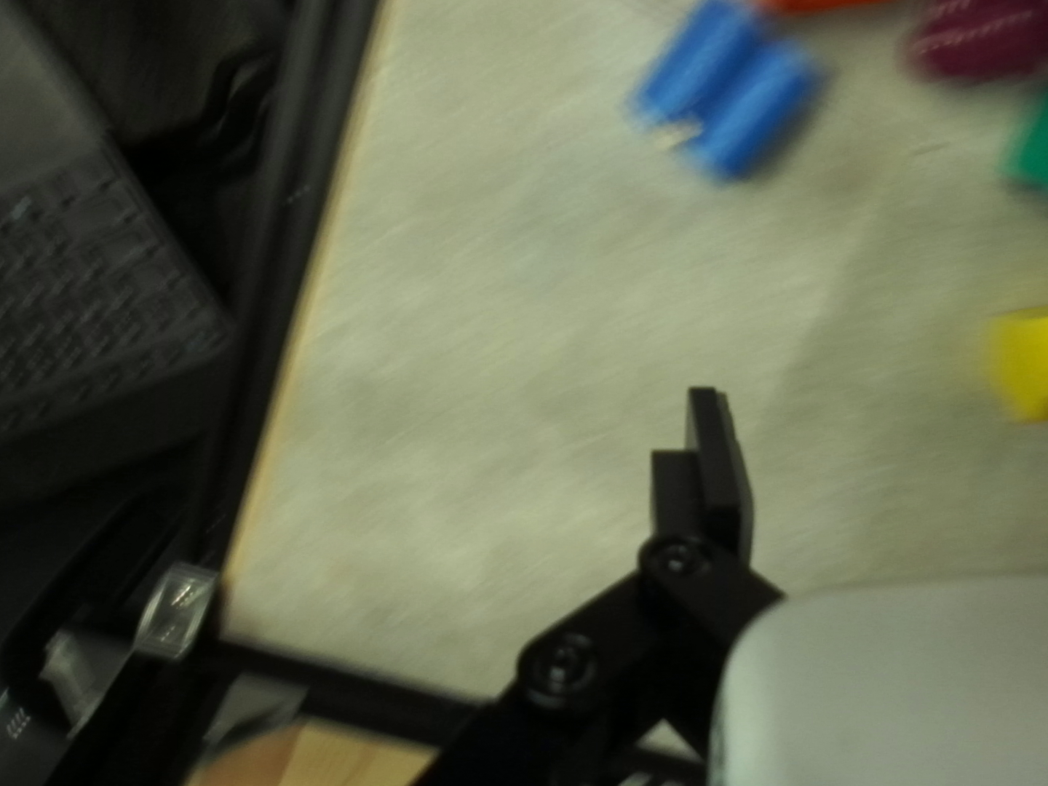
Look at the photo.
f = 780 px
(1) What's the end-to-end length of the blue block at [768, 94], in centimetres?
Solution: 4.2cm
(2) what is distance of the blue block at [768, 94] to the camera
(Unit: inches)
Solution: 8.6in
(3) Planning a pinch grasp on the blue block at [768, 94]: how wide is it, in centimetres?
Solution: 2.0cm
